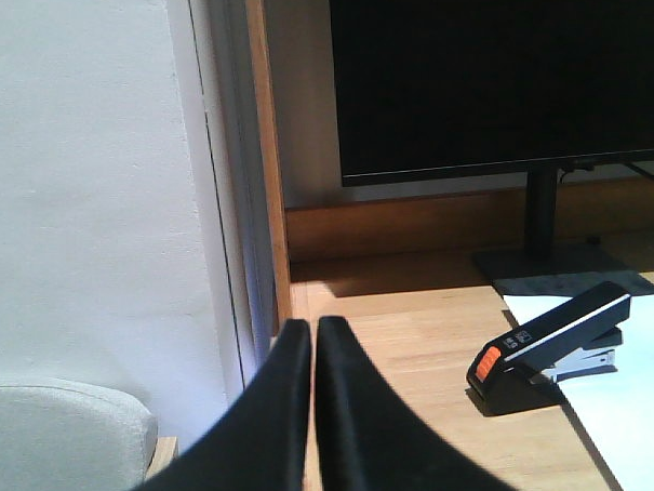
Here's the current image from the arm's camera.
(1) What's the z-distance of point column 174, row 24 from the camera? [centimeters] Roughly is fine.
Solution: 47
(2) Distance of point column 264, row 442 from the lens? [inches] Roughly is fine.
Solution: 3
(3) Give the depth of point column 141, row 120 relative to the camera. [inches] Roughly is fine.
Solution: 19
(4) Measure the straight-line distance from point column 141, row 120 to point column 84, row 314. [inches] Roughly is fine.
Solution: 8
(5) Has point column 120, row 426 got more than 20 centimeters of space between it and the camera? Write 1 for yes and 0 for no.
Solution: 1
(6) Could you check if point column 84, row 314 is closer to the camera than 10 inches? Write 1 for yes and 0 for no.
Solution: 0
